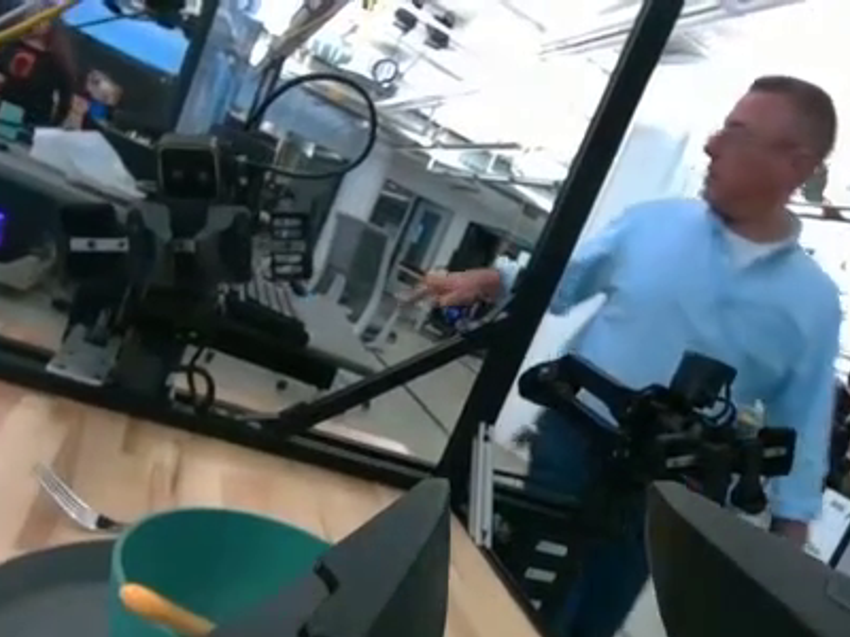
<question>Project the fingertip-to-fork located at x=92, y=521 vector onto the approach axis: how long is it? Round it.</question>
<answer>Approximately 9 inches.</answer>
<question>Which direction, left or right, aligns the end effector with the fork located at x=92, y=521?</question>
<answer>Left.</answer>
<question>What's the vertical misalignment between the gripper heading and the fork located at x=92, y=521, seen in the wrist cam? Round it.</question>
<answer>Down 6 inches.</answer>
